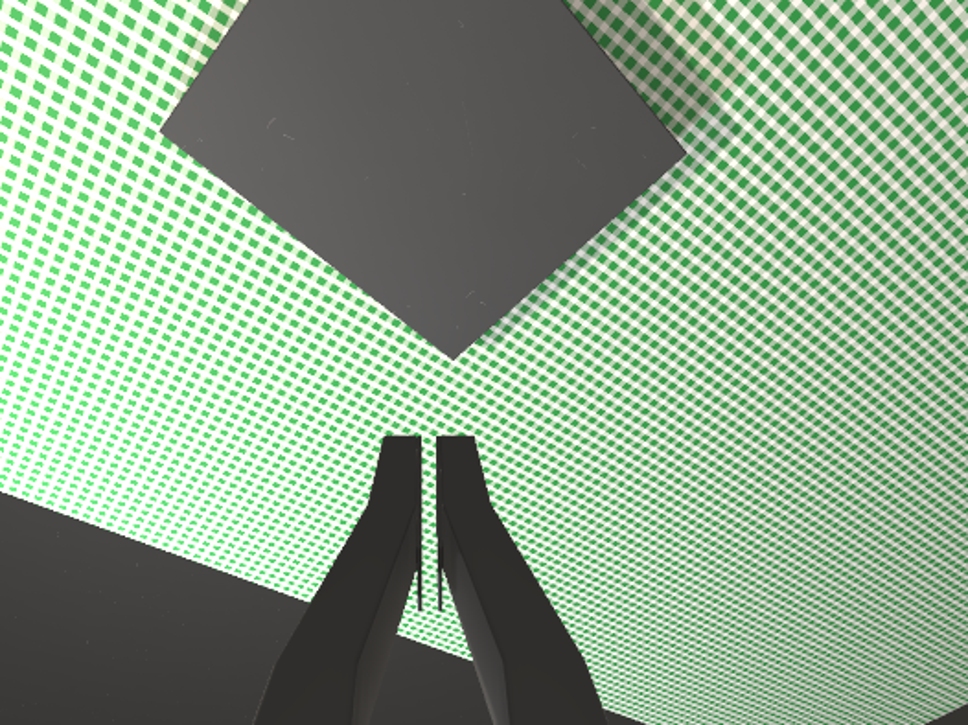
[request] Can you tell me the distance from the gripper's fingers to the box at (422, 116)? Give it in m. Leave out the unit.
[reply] 0.238
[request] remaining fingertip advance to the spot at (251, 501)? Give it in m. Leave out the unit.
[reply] 0.264
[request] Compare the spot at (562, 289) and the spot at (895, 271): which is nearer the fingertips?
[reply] spot at (562, 289)
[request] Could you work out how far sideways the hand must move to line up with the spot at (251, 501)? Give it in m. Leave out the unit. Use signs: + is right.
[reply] -0.131
